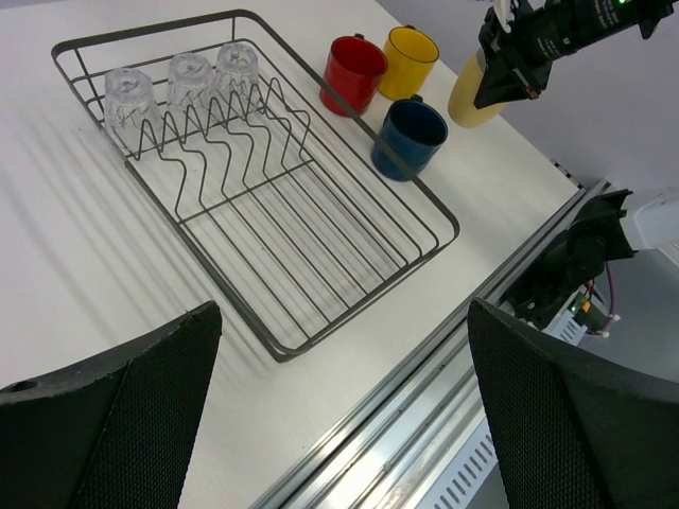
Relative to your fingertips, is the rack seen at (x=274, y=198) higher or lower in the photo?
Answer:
The rack seen at (x=274, y=198) is higher in the photo.
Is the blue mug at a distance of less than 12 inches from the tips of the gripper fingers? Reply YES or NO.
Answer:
NO.
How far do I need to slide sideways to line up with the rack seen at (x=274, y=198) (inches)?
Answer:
Probably 3.5 inches to the left.
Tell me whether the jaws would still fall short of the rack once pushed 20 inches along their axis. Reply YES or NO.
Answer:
NO.
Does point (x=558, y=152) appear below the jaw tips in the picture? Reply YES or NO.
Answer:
NO.
